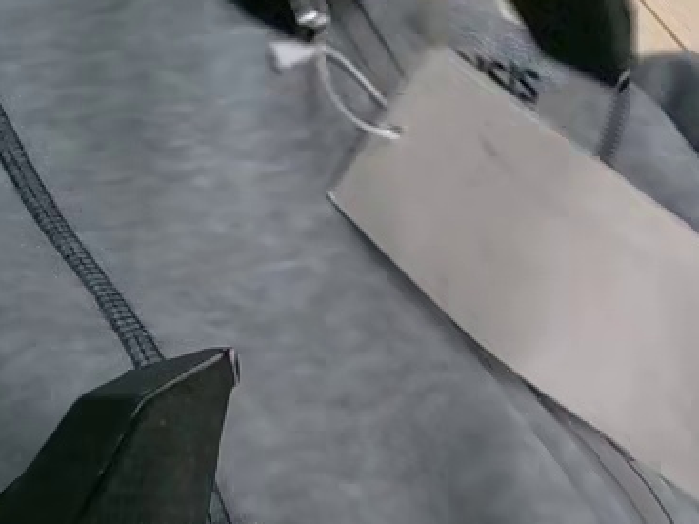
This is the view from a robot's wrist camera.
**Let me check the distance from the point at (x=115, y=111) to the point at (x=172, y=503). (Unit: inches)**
Straight line: 4.9 inches.

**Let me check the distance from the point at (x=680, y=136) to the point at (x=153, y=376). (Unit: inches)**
Straight line: 8.7 inches.

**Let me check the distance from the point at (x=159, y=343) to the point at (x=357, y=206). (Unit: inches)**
Straight line: 2.4 inches.

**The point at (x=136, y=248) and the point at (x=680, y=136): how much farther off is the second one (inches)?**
Depth difference is 3.5 inches.

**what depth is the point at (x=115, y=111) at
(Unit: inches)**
Somewhere near 7.3 inches.

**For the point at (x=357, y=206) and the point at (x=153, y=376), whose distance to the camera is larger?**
That's the point at (x=357, y=206).

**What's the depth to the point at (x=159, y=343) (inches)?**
It's roughly 5.8 inches from the lens.

